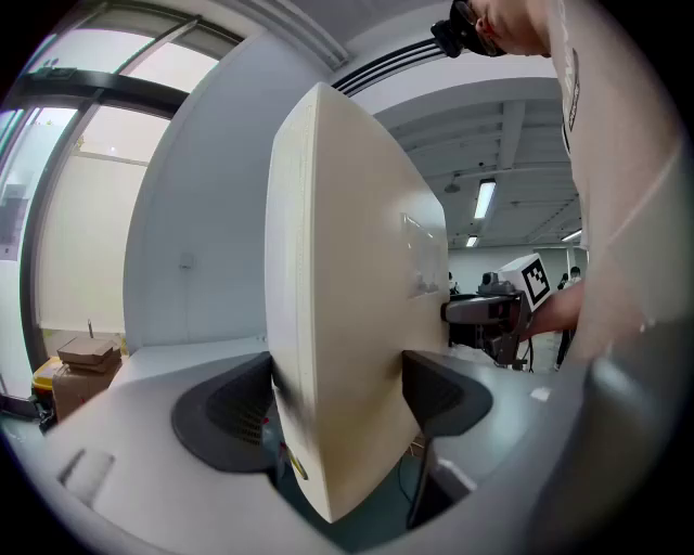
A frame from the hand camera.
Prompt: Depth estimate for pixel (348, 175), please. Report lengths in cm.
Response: roughly 6.8 cm

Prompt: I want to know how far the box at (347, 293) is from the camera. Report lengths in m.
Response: roughly 0.065 m

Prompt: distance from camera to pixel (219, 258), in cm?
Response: roughly 91.6 cm

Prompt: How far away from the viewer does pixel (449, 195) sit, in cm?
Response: roughly 245.6 cm

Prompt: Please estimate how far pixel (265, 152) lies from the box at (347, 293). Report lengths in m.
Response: roughly 1.694 m

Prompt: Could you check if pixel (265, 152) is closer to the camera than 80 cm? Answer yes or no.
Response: no

